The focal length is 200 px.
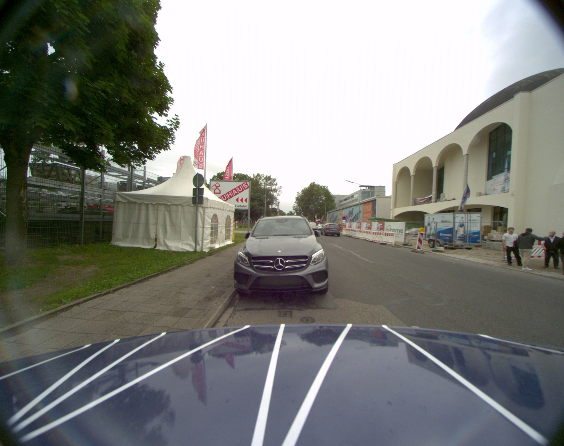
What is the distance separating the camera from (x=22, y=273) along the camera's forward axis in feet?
15.1

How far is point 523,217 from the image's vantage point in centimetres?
1474

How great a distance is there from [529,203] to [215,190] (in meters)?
25.6

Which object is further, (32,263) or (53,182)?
(53,182)

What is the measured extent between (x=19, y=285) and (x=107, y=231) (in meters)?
6.96

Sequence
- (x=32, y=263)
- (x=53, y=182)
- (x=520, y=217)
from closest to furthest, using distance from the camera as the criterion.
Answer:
(x=32, y=263) → (x=53, y=182) → (x=520, y=217)

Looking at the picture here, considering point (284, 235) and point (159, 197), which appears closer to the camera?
point (284, 235)

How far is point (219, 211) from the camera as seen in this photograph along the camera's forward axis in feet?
32.6

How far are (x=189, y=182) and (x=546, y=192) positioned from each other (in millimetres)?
22921

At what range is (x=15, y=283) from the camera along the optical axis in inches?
161

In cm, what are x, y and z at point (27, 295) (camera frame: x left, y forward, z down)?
(480, 372, 131)

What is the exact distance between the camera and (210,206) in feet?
28.9

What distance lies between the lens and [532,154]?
1436cm

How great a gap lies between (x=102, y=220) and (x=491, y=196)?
2745 cm

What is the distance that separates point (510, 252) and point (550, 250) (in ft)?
3.75

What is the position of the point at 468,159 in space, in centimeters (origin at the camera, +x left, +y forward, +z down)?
(-1961, 2091, -687)

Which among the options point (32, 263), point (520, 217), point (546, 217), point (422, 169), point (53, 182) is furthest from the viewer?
point (422, 169)

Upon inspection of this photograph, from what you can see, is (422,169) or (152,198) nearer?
(152,198)

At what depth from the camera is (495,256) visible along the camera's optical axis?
11.5 metres

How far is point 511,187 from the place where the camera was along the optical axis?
1497cm

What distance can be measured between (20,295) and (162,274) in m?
2.33

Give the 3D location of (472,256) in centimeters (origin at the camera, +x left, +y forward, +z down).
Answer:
(-1121, 1175, 188)

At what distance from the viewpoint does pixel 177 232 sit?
8347 millimetres
